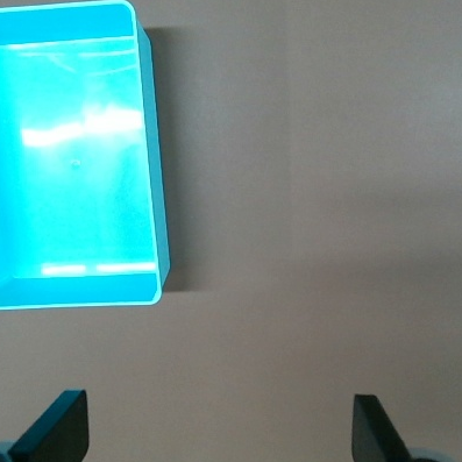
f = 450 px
how much to nudge the hand left or right for the turquoise bin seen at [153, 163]
10.1 cm left
Find the gripper-frame vertical offset from the pointing axis to the turquoise bin.
12.9 cm up
How far is the turquoise bin from where the picture was taken?
51.9 cm
